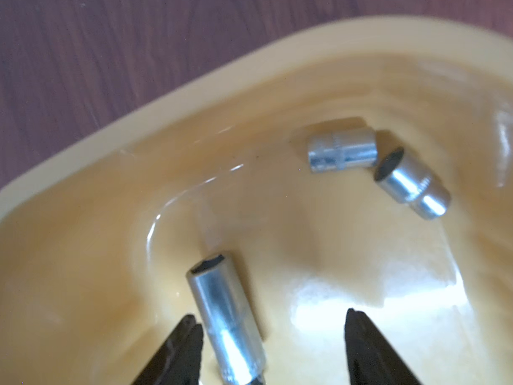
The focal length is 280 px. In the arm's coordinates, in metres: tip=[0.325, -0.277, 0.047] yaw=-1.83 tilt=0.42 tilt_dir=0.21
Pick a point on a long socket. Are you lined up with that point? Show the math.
Long socket: pixel (226, 325)
Going straight down, the gripper lands at: (292, 270)
Gap right in the image ≈ -0.027 m
Gap up in the image ≈ -0.020 m
Image right, in the arm's axes = (cos(yaw), sin(yaw)) = (cos(-1.83), sin(-1.83)) = (-0.256, -0.967)
Image up, in the arm's axes = (-sin(yaw), cos(yaw)) = (0.967, -0.256)
Move = gap right × image right + gap up × image up = -0.027 × (-0.256, -0.967) + (-0.020) × (0.967, -0.256) = (-0.012, 0.031) m
New position = tip + move = (0.325, -0.277) + (-0.012, 0.031) = (0.313, -0.246) m
Length of the move = √((-0.012)² + 0.031²) = 0.033 m
Lined up (within 0.02 m)? 0.033 ≥ 0.02, so no
